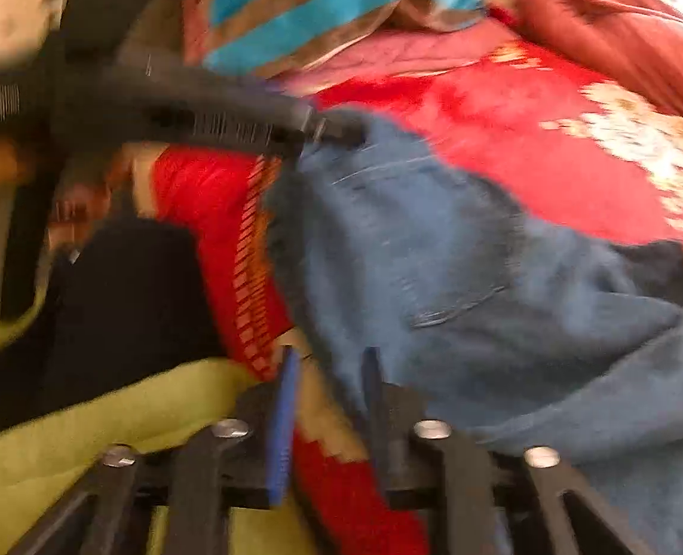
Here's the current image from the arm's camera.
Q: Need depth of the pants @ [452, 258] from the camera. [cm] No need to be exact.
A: ~20 centimeters
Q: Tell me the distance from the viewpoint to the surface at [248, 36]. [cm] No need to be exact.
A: ~42 centimeters
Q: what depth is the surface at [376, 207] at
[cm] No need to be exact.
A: ~21 centimeters
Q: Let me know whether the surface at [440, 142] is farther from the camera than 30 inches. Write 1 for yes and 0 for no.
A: 0
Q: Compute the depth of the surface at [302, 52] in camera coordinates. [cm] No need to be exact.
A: ~44 centimeters
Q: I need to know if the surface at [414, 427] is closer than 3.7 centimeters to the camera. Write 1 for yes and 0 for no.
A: 0
